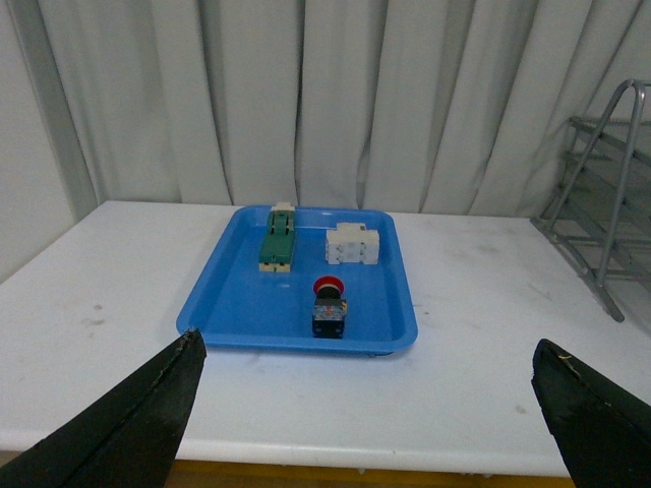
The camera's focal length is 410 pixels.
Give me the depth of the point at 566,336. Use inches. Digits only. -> 19.3
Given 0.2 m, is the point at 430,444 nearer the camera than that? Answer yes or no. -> no
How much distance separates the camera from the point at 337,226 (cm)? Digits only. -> 62.4
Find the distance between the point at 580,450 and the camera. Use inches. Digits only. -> 3.3
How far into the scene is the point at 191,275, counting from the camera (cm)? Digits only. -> 57.6
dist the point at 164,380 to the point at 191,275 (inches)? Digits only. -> 20.5
